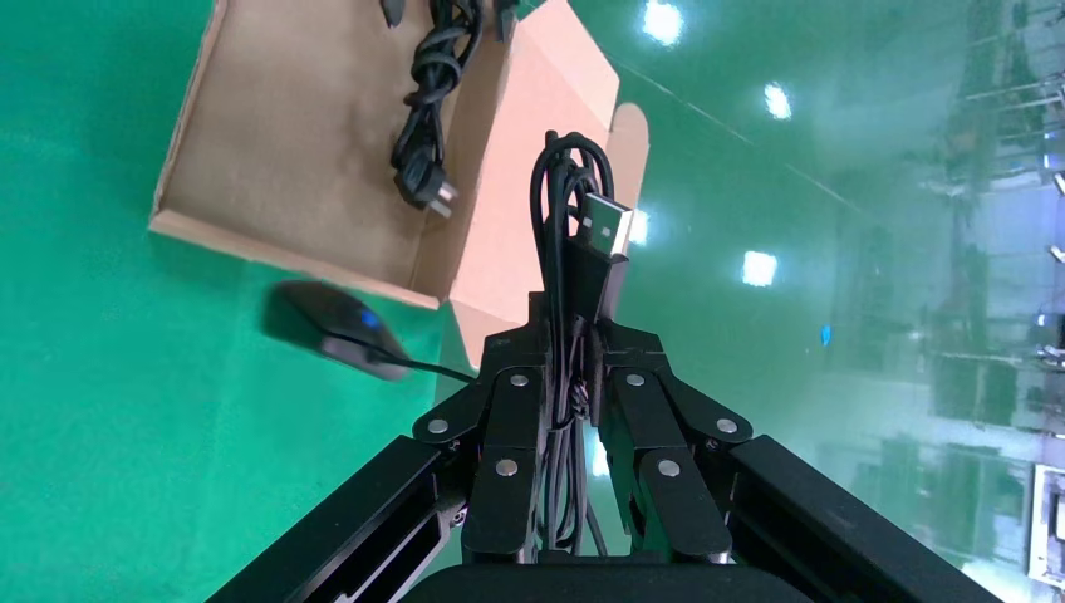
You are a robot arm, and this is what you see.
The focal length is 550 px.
Would shoving the box at pixel 275,194 rightward bring it closer to the middle of the picture?
1: yes
2: no
1
To put the box at pixel 275,194 at the image centre by turning the camera, should the camera turn left or right?
1: left
2: right
1
